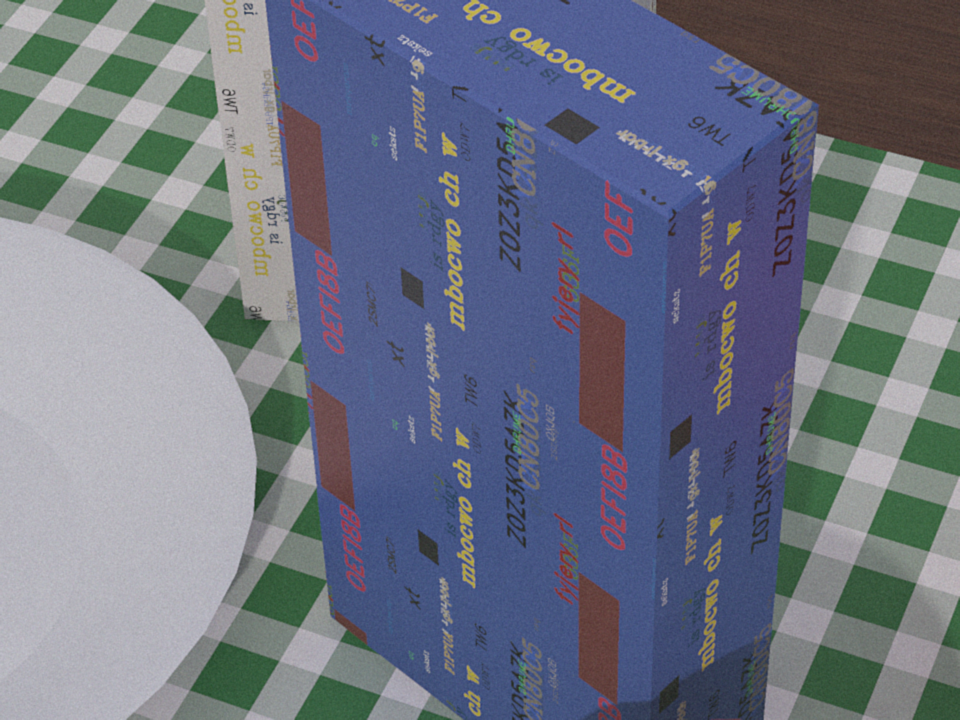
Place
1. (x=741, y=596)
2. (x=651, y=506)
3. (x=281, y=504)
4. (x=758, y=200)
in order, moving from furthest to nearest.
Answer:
(x=281, y=504) > (x=741, y=596) > (x=651, y=506) > (x=758, y=200)

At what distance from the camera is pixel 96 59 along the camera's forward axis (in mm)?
706

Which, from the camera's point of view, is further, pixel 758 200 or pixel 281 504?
pixel 281 504

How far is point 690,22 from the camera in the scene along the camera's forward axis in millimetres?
1862

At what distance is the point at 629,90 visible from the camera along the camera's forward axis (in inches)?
16.42

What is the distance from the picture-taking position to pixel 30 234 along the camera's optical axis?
623mm

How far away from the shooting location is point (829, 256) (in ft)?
2.12

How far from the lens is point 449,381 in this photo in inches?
18.64

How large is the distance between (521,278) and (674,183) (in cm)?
4.4

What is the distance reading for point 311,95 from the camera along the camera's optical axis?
45.3 centimetres

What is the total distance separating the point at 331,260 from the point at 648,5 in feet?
0.37

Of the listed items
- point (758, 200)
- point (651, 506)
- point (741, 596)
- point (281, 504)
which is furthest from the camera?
point (281, 504)

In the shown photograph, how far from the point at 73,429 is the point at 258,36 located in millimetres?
103

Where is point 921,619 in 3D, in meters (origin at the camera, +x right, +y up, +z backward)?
(0.096, -0.057, -0.565)

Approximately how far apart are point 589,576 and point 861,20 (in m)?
1.43

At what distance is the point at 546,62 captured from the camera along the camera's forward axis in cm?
42.3

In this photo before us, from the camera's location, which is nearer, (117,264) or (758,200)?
(758,200)

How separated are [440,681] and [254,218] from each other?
5.01 inches

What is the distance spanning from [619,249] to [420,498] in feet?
0.36

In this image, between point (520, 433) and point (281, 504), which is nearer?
point (520, 433)

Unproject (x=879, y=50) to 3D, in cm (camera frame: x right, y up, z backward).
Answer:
(28.3, 21.9, -183.5)

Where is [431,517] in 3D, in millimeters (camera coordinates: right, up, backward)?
(-9, -31, -508)

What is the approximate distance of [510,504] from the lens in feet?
1.58
